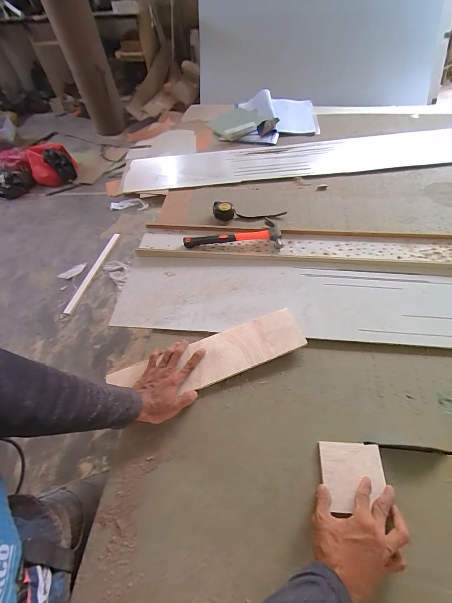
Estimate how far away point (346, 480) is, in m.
0.47
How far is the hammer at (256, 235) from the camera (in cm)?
79.1
